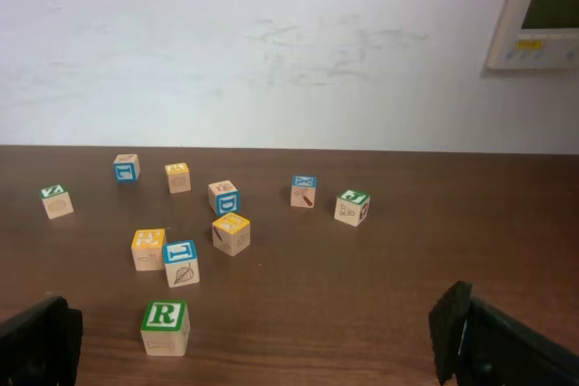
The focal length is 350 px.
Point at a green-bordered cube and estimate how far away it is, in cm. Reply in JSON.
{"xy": [55, 196], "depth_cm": 43.4}
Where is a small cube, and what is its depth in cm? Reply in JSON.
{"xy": [231, 229], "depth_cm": 36.2}
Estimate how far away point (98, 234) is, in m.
0.409
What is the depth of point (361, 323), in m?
0.295
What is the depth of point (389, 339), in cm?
28.0
